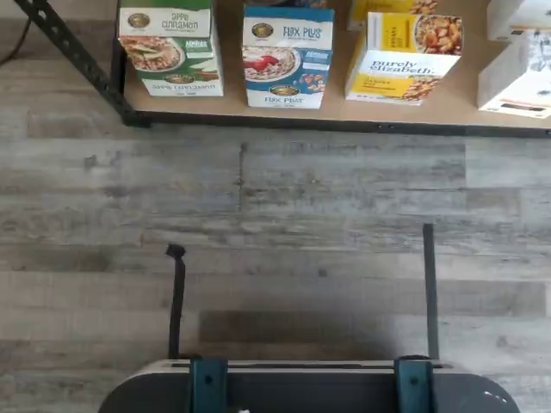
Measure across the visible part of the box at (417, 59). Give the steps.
Real size ≈ 15.0 cm
Edges: (353, 54), (456, 62)
Size in the image = sqrt((456 - 353)^2 + (62 - 54)^2) = 103 px
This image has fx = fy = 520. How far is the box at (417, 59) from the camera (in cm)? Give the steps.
Distance from the camera = focal length * real size / size in the image = 520 * 15.0 / 103 = 75.7 cm
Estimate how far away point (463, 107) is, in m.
0.912
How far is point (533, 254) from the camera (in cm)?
95.8
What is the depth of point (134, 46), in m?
0.723
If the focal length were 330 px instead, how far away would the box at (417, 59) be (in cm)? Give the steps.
Distance from the camera = focal length * real size / size in the image = 330 * 15.0 / 103 = 48.1 cm
